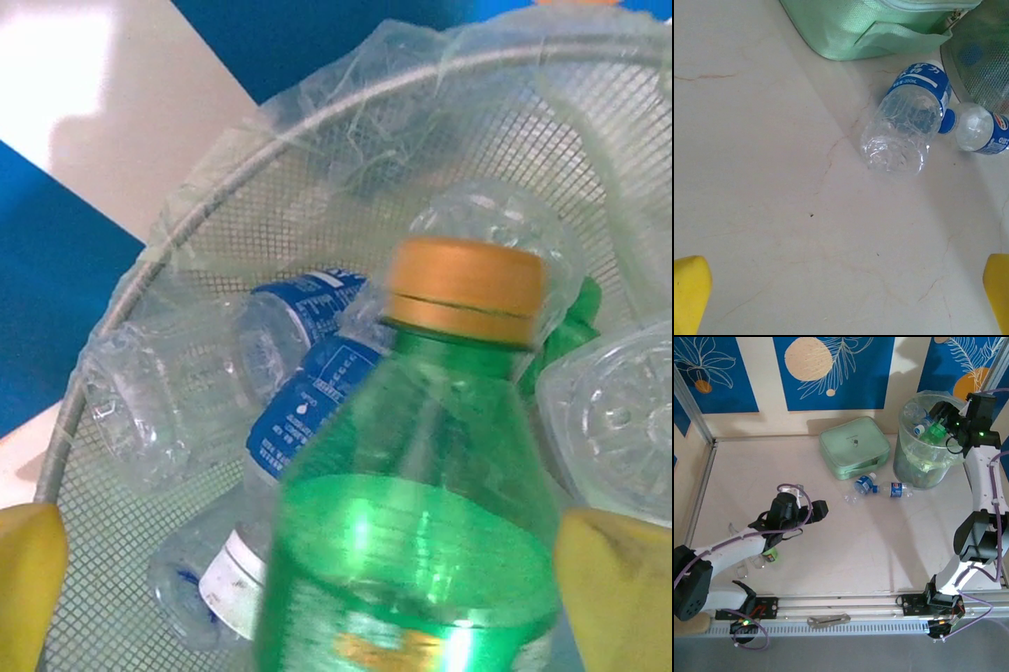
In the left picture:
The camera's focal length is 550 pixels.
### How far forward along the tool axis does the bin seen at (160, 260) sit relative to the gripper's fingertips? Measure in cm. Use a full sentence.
To be level with the bin seen at (160, 260), the gripper must still advance 15.0 centimetres.

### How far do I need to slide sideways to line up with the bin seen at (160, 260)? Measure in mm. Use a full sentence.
To line the gripper up with the bin seen at (160, 260), it needs to move 62 millimetres to the left.

